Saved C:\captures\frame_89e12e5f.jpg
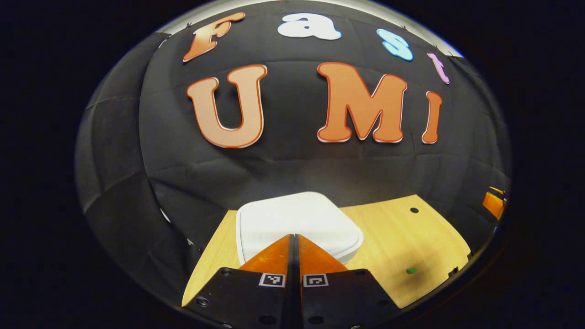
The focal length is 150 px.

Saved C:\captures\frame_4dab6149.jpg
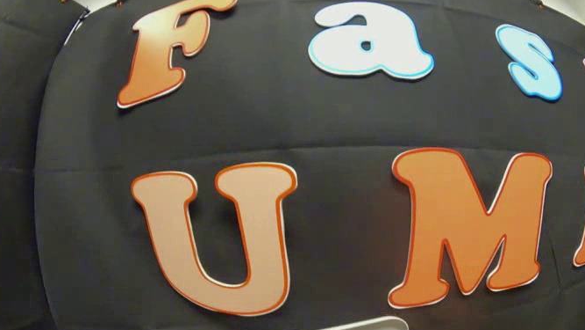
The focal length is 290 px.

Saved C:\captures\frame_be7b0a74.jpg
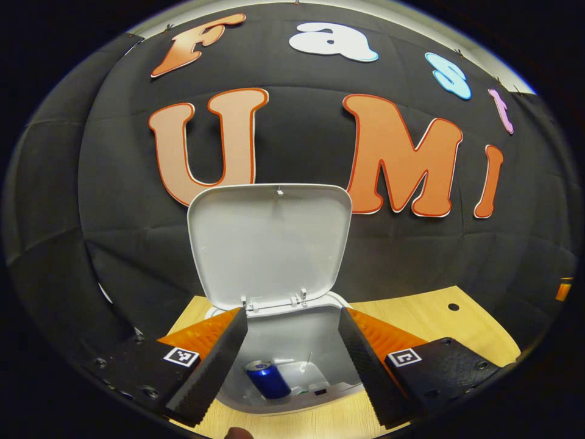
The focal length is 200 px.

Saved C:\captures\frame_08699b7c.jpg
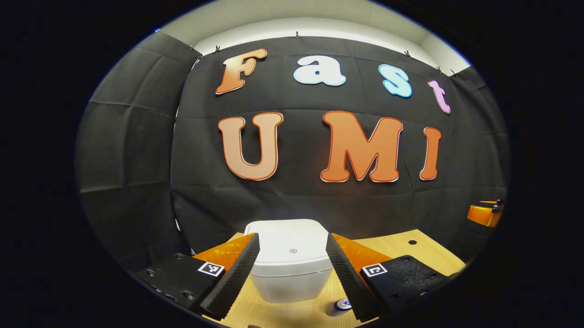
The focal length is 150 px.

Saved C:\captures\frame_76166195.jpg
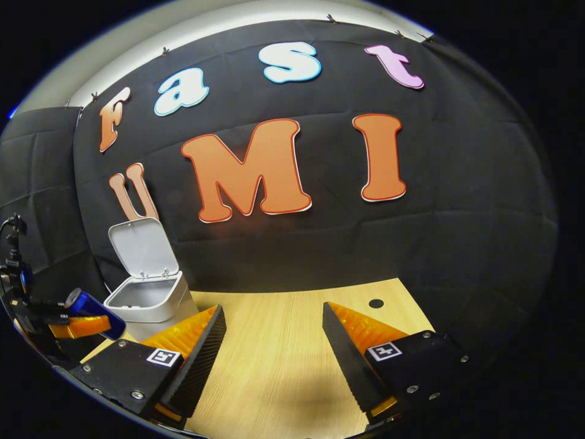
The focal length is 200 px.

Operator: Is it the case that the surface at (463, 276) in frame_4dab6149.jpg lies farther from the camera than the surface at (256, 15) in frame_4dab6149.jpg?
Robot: No
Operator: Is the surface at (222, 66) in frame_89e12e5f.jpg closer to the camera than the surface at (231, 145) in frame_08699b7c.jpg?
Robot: Yes
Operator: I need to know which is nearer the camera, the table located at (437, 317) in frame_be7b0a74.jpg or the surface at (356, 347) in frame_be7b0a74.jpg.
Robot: The surface at (356, 347) in frame_be7b0a74.jpg
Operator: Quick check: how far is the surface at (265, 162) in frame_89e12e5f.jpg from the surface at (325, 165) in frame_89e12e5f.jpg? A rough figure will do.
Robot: About 9 inches
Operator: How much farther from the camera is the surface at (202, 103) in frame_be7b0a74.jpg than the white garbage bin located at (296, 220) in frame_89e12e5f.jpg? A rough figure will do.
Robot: 2 inches
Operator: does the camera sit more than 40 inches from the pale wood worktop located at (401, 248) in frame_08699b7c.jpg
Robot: No
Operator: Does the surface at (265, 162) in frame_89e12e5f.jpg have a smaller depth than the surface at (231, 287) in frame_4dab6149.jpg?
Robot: No
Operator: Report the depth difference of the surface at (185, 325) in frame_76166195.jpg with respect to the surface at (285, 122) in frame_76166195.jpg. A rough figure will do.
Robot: About -15 inches
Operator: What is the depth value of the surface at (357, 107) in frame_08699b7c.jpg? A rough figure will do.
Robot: About 21 inches
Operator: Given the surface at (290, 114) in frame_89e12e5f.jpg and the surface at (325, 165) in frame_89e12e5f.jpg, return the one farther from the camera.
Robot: The surface at (325, 165) in frame_89e12e5f.jpg
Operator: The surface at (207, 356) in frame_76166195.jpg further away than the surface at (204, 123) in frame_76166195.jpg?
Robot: No
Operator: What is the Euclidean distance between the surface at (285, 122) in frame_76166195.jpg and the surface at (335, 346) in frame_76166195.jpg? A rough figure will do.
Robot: About 21 inches
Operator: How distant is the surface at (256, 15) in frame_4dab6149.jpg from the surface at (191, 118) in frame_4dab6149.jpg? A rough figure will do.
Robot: About 11 inches
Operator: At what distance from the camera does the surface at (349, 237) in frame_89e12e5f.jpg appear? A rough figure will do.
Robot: About 8 inches
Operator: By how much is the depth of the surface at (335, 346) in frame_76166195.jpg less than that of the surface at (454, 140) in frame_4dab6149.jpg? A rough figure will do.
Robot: 13 inches
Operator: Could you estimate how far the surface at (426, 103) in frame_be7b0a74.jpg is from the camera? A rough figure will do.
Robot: About 13 inches
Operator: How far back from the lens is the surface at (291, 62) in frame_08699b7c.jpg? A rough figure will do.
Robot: About 21 inches
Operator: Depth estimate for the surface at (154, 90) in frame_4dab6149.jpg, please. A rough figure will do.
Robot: About 19 inches
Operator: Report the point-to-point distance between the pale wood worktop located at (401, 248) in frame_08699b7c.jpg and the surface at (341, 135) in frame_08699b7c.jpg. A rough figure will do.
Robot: About 28 inches
